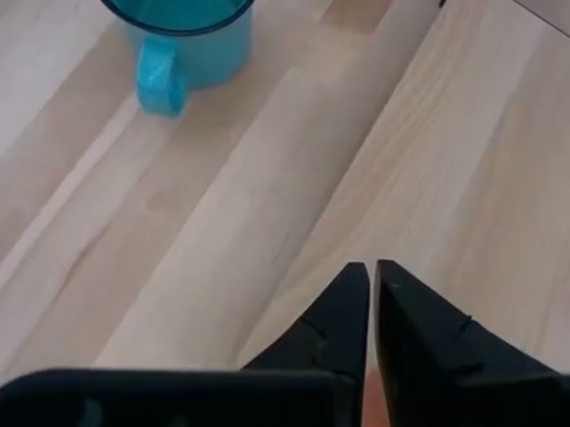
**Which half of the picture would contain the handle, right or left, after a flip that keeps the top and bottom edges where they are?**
right

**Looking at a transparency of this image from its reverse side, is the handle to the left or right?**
right

